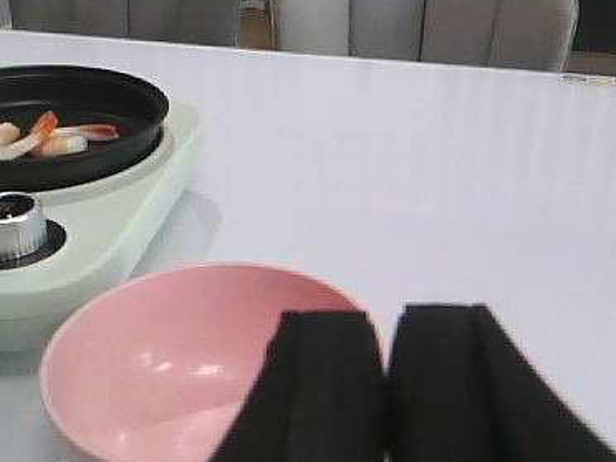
**What margin of depth does the surface at (540, 310) have over the surface at (257, 356) (inches)? Tell me briefly.**
Looks like 3.1 inches.

**How far do you reckon the surface at (325, 336) is from the surface at (174, 70) (inches)? Tell me briefly.**
30.0 inches

**Depth to the surface at (353, 386), please. Give it in inches. Tell me briefly.**
About 3.7 inches.

**So how far away from us is the surface at (325, 336) in this picture (inches)? Answer in a sentence.**
The surface at (325, 336) sits about 4.1 inches away.

**In this picture, how far from the camera is the surface at (139, 229) (inches)? Tell me briefly.**
Maybe 17.3 inches.

**Distance from camera to the surface at (249, 237): does it exceed 40 inches? Return a boolean.**
False

